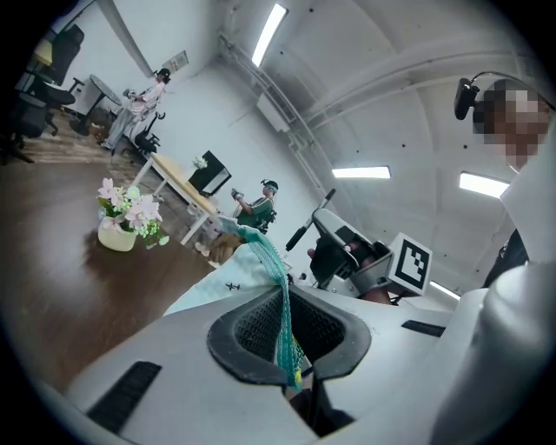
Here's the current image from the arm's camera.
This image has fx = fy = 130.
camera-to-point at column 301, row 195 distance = 3.86 m
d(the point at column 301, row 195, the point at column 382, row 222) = 2.92 m
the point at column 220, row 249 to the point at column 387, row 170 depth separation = 0.98 m
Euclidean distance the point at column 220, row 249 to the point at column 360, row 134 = 3.79 m
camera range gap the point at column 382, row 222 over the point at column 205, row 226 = 1.17 m
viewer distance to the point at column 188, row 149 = 2.42 m
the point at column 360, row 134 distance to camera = 2.19 m
